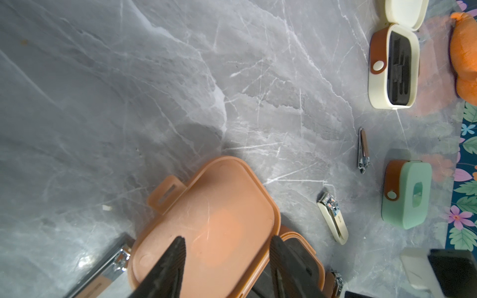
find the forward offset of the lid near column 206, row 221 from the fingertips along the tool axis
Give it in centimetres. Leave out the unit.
3.1

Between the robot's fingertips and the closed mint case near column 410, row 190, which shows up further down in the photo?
the robot's fingertips

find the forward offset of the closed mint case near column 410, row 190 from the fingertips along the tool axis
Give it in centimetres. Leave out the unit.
15.4

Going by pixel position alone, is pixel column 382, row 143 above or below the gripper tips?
above

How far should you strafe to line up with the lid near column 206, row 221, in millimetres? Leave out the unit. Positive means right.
-19

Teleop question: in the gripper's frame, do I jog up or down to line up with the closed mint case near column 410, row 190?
down

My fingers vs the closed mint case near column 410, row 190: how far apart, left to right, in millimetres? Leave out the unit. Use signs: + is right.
+298

